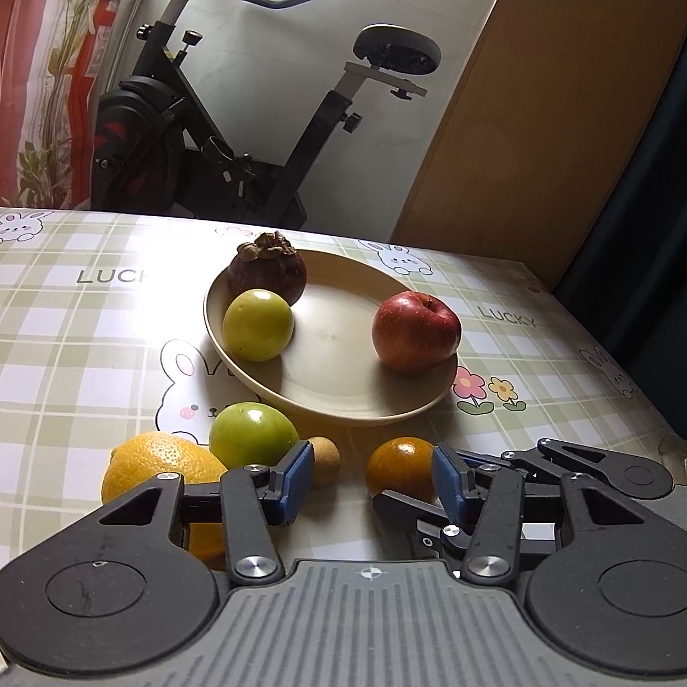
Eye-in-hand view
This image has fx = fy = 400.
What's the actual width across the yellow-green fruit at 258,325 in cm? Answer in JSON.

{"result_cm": 4.5}

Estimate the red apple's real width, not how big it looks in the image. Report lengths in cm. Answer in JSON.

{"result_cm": 6.4}

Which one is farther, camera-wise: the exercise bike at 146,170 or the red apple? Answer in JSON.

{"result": "exercise bike"}

